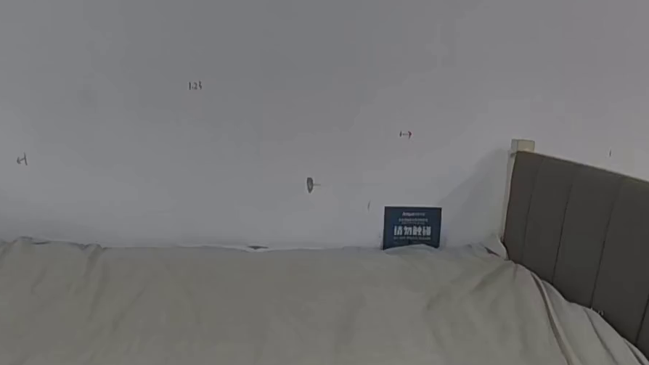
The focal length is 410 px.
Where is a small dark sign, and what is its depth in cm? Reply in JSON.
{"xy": [406, 223], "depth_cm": 125.0}
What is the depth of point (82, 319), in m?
0.66
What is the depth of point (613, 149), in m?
1.26
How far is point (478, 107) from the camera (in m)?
1.18
